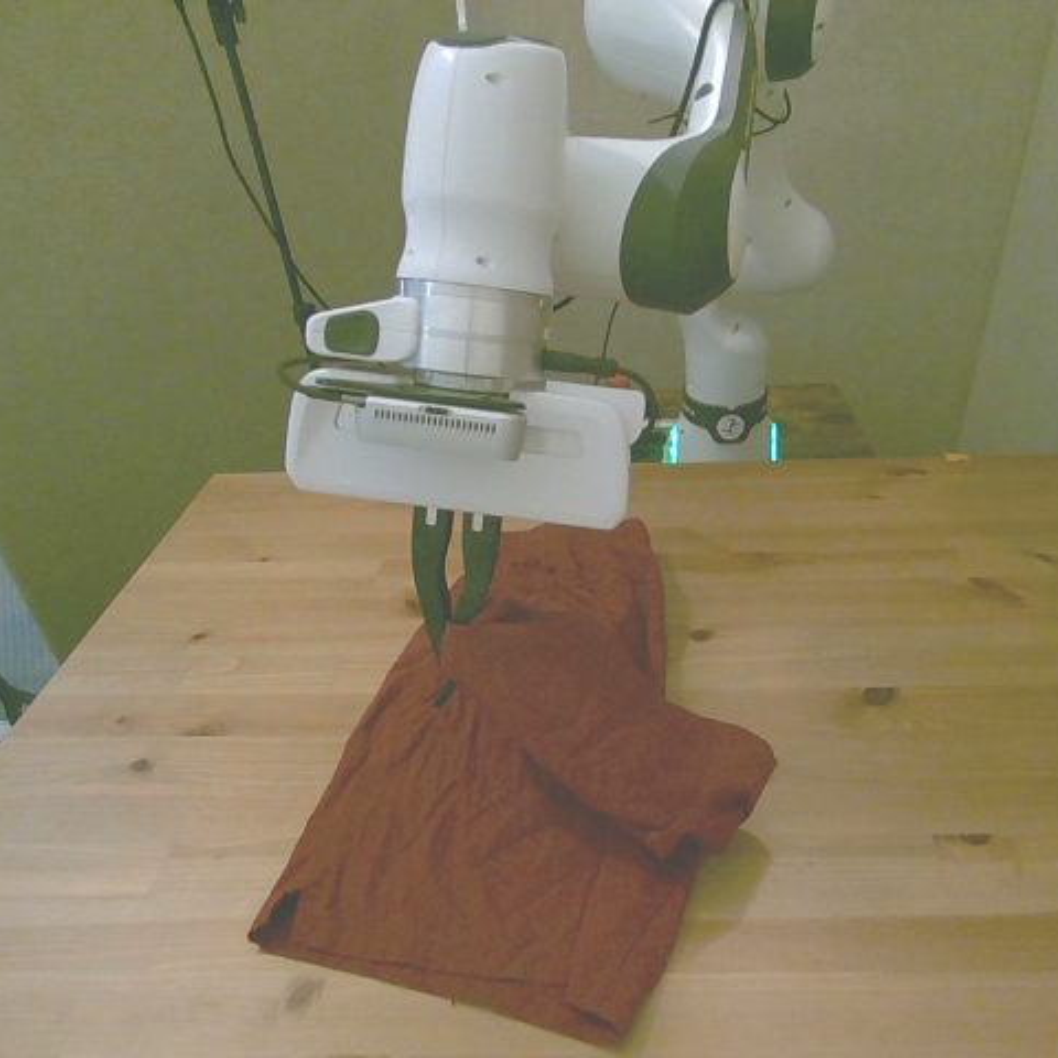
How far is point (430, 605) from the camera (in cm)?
51.6
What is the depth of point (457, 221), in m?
0.432
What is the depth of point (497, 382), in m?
0.469
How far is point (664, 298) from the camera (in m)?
0.502
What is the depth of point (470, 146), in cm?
42.0
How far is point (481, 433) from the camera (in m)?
0.483
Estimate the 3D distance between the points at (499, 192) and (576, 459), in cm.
14.5
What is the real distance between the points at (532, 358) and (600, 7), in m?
0.319
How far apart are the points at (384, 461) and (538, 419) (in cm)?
9.3
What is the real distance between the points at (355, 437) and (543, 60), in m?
0.222
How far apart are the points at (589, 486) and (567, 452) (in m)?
0.022
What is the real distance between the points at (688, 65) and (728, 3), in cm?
4.7
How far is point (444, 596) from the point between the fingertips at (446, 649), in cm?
3.9
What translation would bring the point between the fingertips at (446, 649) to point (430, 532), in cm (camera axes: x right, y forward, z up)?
-0.4, -3.0, 7.3
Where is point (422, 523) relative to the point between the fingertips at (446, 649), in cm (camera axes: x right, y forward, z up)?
-0.9, -3.1, 7.8
